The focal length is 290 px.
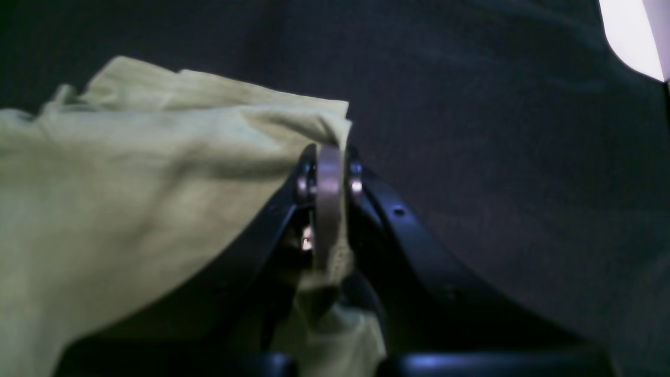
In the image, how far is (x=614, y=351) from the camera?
17.3 centimetres

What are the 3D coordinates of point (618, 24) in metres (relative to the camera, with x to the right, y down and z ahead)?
(0.243, -0.141, 0.241)

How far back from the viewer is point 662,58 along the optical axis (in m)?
0.235

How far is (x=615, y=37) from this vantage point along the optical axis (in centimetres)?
23.6

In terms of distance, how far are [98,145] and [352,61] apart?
165 millimetres

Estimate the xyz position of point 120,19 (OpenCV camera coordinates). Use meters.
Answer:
(-0.156, -0.123, 0.206)

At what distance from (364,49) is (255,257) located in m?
0.195

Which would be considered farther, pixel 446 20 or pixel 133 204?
pixel 446 20

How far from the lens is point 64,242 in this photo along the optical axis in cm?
14.4

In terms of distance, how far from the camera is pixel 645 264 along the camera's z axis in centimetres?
18.9

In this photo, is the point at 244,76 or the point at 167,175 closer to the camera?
the point at 167,175

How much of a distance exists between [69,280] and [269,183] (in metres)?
0.111

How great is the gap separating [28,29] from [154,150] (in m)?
0.165

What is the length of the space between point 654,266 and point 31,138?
38.4 cm

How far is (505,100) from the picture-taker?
21.2 centimetres

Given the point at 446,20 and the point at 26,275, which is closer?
the point at 26,275

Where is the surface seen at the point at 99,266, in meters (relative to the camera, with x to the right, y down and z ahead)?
(-0.120, 0.040, 0.144)

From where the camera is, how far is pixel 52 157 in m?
0.147

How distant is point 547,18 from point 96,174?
0.340 m

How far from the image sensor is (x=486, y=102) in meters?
0.211

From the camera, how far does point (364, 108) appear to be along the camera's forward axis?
0.203m
